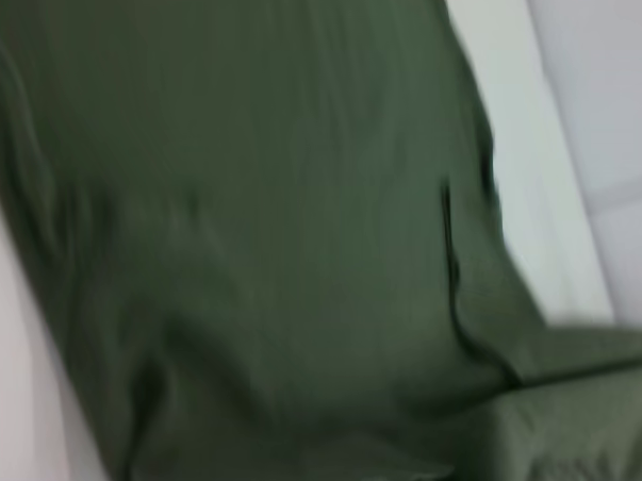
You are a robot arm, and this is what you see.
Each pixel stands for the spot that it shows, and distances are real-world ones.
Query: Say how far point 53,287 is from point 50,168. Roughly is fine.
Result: 44 millimetres.
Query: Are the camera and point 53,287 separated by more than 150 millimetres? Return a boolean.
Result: True
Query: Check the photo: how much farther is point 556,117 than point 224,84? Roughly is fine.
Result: 571 millimetres.
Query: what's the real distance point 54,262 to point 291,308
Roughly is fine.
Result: 132 millimetres.
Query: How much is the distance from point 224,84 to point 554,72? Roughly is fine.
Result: 700 millimetres.
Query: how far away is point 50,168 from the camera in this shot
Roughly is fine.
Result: 238 millimetres.
